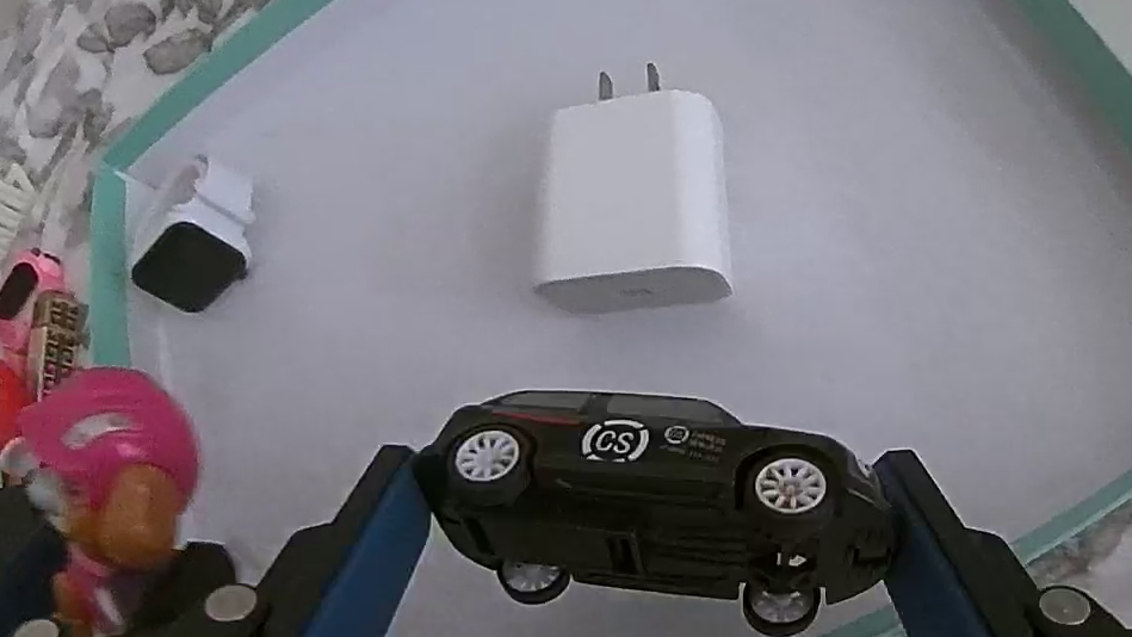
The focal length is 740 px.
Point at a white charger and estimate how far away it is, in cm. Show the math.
Position in the image: (636, 202)
Opposite edges: (620, 92), (635, 305)
Span in the image = √((635 - 620)² + (305 - 92)²) = 214 px
Physical span ≈ 4.7 cm
Distance from the camera = focal length × physical span / span in the image = 740 × 4.7 / 214 = 16.3 cm
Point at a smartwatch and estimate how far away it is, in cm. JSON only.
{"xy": [195, 243], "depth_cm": 19.9}
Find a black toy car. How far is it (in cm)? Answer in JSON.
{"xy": [663, 500], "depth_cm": 9.6}
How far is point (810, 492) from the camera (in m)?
0.092
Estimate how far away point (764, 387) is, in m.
0.160
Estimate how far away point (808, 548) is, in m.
0.092
